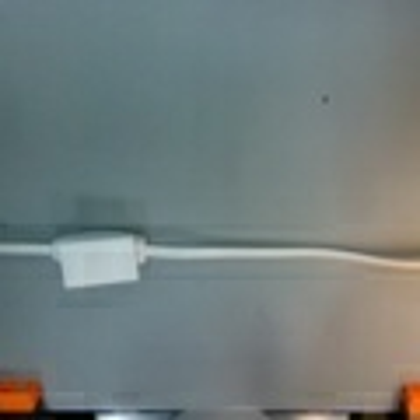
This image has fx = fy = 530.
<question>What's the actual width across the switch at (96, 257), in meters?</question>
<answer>0.034</answer>
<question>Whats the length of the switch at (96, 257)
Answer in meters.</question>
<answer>0.050</answer>
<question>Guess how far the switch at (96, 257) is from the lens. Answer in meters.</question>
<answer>0.319</answer>
